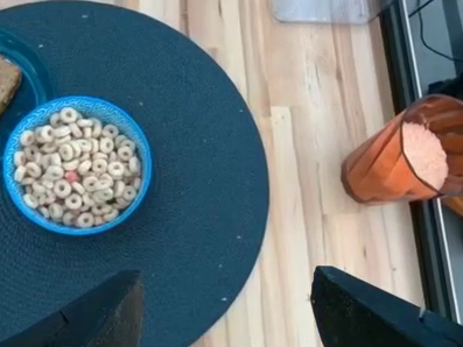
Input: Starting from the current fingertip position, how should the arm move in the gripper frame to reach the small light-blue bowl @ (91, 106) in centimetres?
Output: 10.3 left, then 2.7 up, then 24.6 forward
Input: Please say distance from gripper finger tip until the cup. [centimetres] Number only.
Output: 32.7
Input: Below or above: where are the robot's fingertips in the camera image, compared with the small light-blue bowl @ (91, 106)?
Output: below
